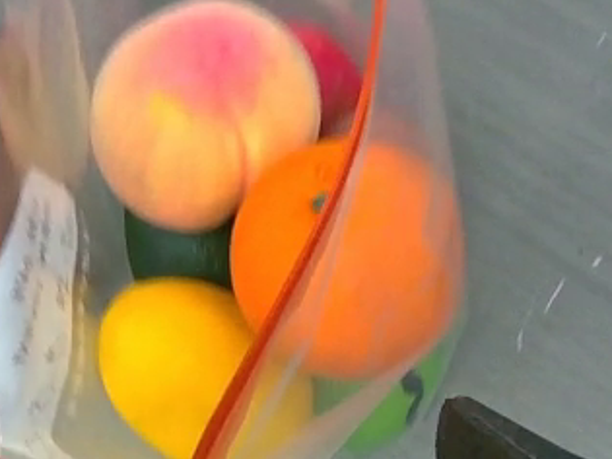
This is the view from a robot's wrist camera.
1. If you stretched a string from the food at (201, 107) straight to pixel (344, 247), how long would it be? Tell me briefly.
distance from the food at (201, 107) to pixel (344, 247) is roughly 7 cm
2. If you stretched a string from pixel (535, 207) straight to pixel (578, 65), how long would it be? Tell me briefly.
distance from pixel (535, 207) to pixel (578, 65) is roughly 7 cm
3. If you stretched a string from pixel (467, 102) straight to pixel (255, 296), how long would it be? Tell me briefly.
distance from pixel (467, 102) to pixel (255, 296) is roughly 20 cm
